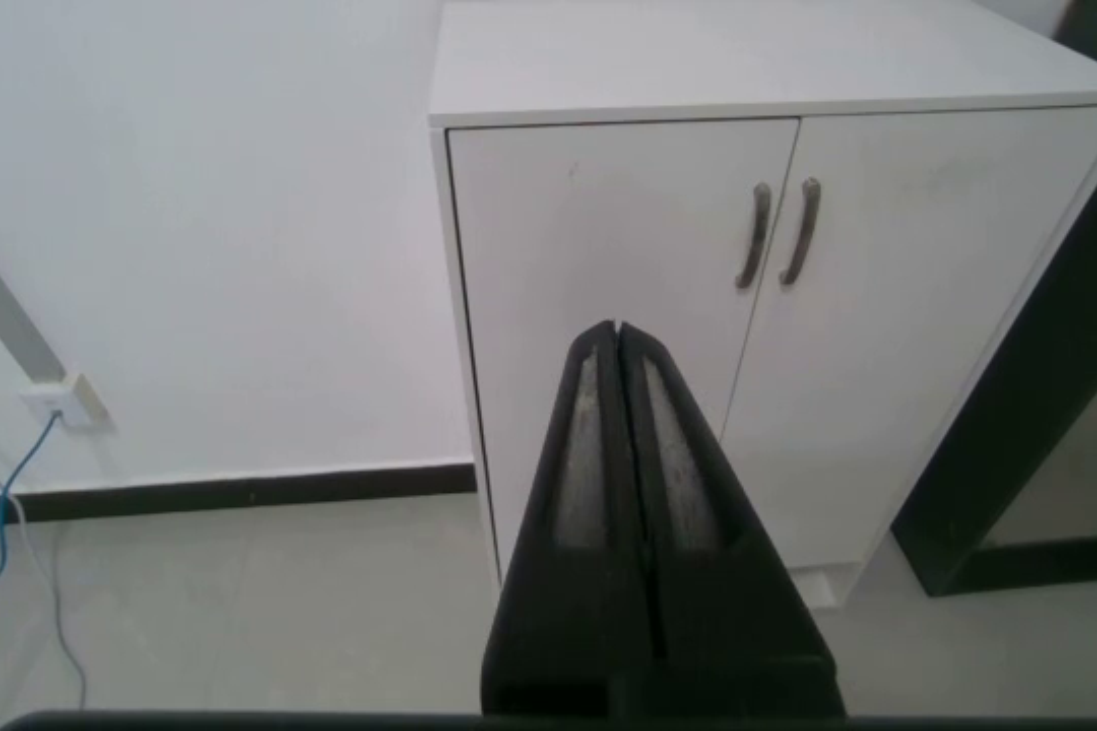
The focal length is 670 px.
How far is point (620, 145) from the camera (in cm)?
44.8
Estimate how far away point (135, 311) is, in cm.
82.6
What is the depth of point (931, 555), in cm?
96.8
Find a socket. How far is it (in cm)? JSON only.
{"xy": [66, 396], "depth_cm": 87.9}
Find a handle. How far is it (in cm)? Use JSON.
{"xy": [811, 189], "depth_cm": 48.5}
